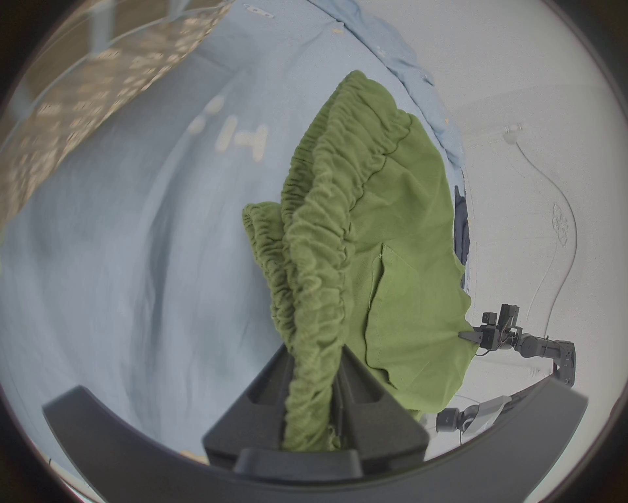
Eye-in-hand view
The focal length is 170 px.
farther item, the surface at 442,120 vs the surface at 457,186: the surface at 457,186
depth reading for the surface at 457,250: 45.3 cm
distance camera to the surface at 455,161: 56.9 cm
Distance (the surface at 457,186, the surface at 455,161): 12.3 cm
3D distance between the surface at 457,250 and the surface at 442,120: 48.4 cm
